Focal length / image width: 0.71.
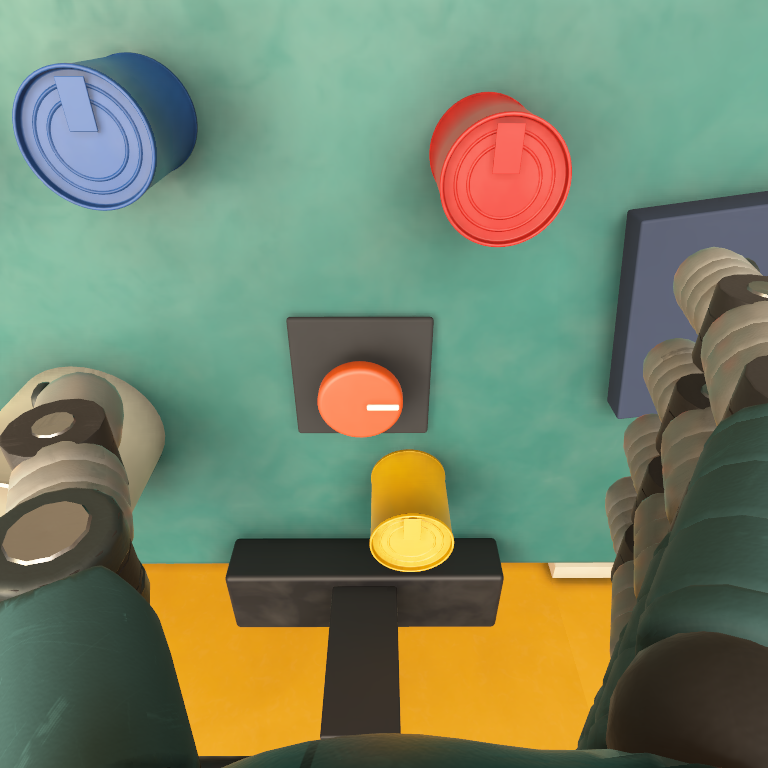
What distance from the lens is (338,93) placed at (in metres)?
0.331

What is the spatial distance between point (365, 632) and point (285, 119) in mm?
403

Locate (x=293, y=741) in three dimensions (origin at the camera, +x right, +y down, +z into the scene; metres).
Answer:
(-0.211, 0.833, 1.291)

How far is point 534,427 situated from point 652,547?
0.370 m

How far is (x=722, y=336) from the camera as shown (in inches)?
3.72

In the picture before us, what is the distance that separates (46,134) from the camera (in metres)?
0.275

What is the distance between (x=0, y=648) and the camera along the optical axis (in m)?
0.078

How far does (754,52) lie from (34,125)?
394mm

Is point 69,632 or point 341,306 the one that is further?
point 341,306

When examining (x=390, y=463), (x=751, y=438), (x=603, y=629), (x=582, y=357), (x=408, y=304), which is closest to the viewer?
(x=751, y=438)

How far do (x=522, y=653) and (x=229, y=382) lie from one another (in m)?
1.340

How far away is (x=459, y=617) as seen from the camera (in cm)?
54.5

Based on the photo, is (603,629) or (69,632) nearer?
(69,632)

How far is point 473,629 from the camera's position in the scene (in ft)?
5.000

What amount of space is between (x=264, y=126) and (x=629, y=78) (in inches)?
8.66

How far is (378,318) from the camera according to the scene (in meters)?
0.410

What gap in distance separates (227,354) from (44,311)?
13.5 centimetres

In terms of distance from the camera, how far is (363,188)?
0.362 m

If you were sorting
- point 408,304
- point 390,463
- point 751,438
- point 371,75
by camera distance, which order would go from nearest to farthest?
point 751,438 → point 371,75 → point 408,304 → point 390,463

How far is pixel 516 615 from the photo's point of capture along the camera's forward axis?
1559 mm

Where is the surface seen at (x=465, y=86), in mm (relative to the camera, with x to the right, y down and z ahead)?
(48, -177, 329)

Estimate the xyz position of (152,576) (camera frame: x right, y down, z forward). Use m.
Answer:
(-0.696, 0.579, 1.665)

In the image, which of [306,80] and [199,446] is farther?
[199,446]
